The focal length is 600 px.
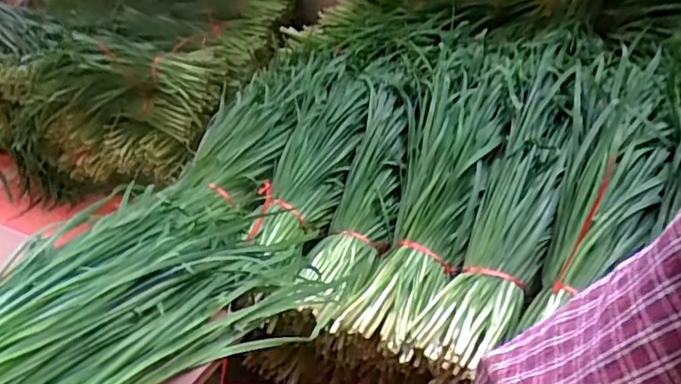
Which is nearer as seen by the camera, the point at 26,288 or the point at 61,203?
the point at 26,288

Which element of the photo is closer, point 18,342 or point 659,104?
point 18,342

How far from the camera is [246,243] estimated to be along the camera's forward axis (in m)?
0.755

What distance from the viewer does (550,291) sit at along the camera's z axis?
678mm

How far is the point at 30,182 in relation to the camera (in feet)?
5.765

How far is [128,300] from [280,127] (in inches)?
18.28

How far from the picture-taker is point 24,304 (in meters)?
0.551

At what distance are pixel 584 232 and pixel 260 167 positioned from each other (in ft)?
1.571

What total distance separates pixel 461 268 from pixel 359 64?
444 mm

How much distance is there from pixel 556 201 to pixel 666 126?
0.190 metres

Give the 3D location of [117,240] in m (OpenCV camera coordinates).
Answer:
(-0.248, 0.053, 0.670)

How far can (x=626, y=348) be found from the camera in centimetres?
22.6

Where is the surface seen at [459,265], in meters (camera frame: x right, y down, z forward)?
(0.148, 0.092, 0.754)

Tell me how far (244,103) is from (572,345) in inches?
38.53

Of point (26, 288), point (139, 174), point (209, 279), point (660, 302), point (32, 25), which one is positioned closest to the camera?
point (660, 302)

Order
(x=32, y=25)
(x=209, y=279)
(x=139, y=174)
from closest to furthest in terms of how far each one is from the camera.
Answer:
(x=209, y=279) → (x=139, y=174) → (x=32, y=25)

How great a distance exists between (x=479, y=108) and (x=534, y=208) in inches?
6.55

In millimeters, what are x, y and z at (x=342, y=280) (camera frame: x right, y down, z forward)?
(2, 107, 729)

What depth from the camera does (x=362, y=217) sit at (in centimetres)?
81.8

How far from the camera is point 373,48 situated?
1.104 m

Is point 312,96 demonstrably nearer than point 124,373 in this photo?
No

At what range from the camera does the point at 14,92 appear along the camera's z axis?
162.0cm

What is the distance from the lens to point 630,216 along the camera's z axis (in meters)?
0.719
